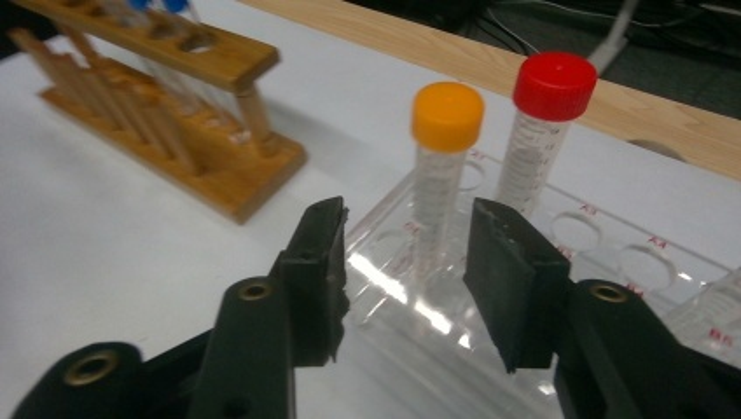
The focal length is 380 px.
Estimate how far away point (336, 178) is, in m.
0.26
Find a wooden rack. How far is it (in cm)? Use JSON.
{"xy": [214, 149], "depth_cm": 26.0}
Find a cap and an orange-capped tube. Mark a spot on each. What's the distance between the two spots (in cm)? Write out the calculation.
Cap: at (556, 79), depth ≈ 10.3 cm
Orange-capped tube: at (448, 103), depth ≈ 10.8 cm
Offset across the image ≈ 2.9 cm
Depth offset = 10.8 - 10.3 = 0.5 cm
Distance = √(offset across the image² + depth offset²) = √(2.9² + 0.5²) = 2.9 cm
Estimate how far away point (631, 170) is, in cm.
24.7
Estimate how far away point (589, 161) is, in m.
0.25
